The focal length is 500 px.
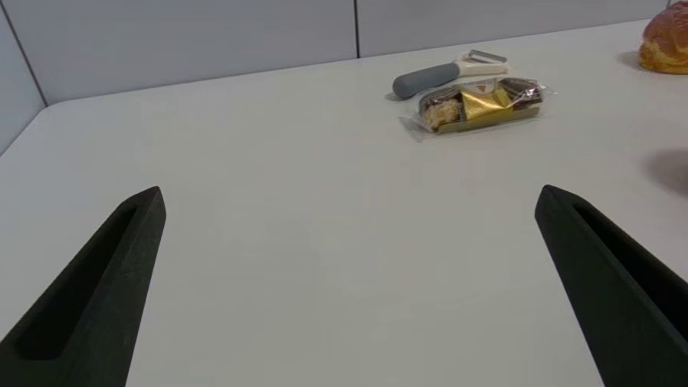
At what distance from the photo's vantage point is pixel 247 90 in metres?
0.584

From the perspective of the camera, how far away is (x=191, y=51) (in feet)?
1.975

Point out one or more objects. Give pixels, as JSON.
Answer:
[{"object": "peeler", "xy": [446, 73]}]

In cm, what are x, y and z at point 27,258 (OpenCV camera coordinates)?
(-22.9, 4.7, 34.3)

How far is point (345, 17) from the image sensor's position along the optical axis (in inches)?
24.08

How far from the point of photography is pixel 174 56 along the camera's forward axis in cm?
60.0

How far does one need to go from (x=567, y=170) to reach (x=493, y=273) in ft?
0.447

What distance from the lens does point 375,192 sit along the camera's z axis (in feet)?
1.243

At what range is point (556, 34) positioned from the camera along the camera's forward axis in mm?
652

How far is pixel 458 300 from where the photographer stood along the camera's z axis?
28.1 centimetres

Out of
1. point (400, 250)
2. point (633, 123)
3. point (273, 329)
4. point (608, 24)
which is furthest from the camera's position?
point (608, 24)

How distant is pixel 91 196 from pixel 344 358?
277mm

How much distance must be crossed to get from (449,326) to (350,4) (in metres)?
0.454

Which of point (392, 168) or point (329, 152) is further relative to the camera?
point (329, 152)

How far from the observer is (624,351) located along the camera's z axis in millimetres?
89

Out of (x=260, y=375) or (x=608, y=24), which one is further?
(x=608, y=24)

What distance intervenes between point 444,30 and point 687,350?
616 millimetres

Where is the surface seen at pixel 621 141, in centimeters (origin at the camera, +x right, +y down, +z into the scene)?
(22.5, -4.2, 41.4)
